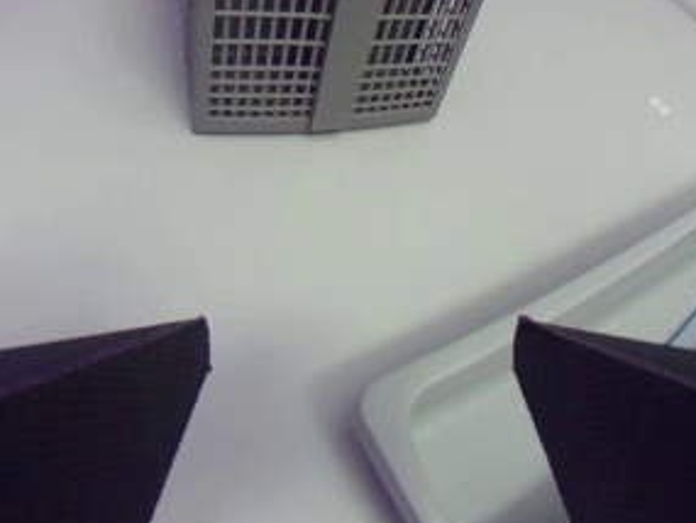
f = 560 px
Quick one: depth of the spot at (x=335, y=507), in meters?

0.19 meters.

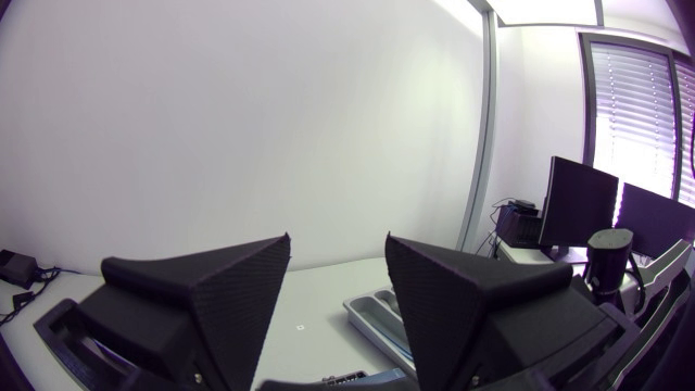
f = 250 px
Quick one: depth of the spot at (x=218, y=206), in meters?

0.64 meters.

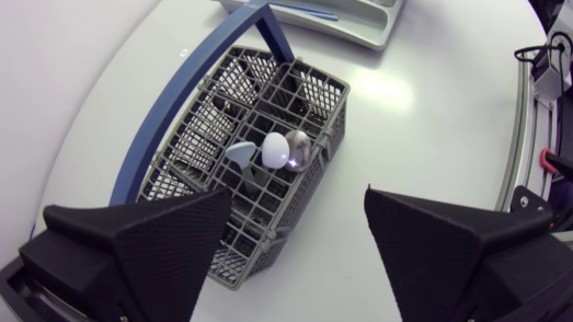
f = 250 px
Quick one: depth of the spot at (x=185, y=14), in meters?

0.48 meters.

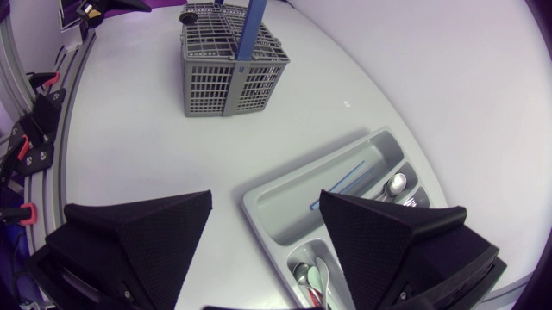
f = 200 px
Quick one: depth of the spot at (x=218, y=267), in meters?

0.20 meters.

